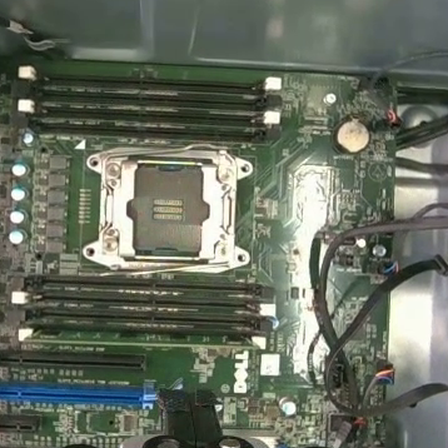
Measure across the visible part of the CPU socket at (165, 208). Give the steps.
Physical size ≈ 8.3 cm
Opposite edges: (100, 207), (234, 211)
Size in the image = √((234 − 100)² + (211 − 207)²) = 134 px
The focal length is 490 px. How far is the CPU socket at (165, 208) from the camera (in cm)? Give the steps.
Distance from the camera = focal length × physical size / size in the image = 490 × 8.3 / 134 = 30.4 cm
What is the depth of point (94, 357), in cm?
30.5
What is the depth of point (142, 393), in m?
0.30
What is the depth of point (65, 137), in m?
0.31
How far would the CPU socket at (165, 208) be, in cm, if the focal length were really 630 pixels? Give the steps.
Distance from the camera = focal length × physical size / size in the image = 630 × 8.3 / 134 = 39.0 cm
